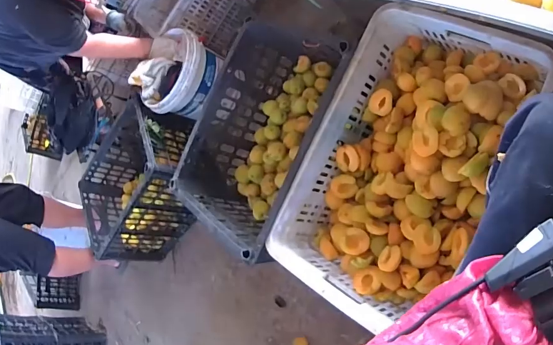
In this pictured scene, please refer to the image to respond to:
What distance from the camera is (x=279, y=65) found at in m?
0.998

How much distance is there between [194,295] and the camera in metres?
1.270

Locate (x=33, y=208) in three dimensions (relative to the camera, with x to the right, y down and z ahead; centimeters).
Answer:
(-101.5, 17.2, 136.3)

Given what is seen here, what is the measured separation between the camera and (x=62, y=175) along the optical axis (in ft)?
8.424

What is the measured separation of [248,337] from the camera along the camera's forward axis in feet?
3.505

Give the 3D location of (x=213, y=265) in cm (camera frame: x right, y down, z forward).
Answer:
(-21.0, 30.1, 121.3)

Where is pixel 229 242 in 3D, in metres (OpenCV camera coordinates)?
(-0.098, 0.142, 0.779)

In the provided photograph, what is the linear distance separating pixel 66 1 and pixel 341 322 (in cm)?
118.3

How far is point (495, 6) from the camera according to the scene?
1.167 ft

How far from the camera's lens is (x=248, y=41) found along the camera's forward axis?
35.17 inches

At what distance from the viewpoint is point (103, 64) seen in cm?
172.6

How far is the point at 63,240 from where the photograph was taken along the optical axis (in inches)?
65.35

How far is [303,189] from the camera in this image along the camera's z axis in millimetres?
730
